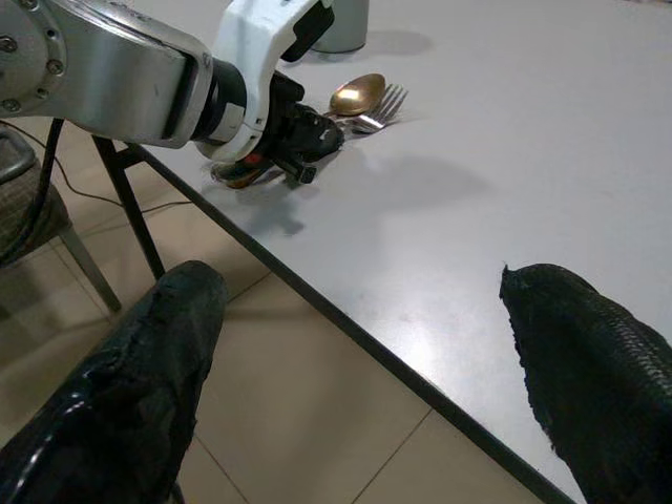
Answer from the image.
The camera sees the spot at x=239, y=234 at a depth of 30.1 cm.
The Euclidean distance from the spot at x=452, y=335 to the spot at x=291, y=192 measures 15.9 cm.
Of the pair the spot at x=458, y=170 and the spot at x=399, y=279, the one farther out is the spot at x=458, y=170.
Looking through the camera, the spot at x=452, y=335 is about 23.0 cm away.
